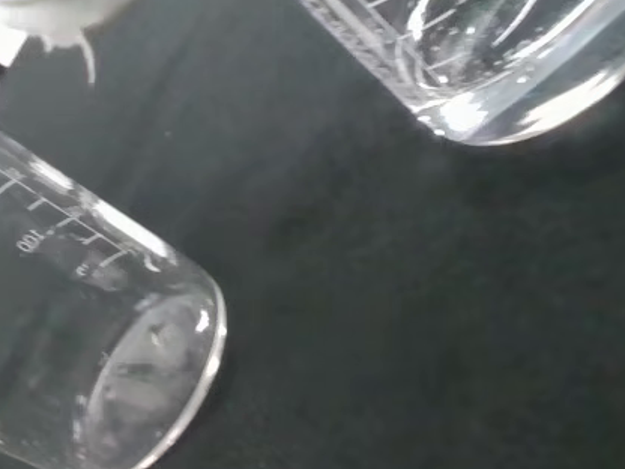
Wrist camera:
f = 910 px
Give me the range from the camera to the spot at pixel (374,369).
17.7 cm
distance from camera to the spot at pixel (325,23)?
17.6 cm
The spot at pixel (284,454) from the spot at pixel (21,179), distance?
7.9 cm
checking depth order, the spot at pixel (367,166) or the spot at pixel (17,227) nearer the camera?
the spot at pixel (17,227)
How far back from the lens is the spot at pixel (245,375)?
20.7 cm
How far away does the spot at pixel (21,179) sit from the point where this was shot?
19.3 cm
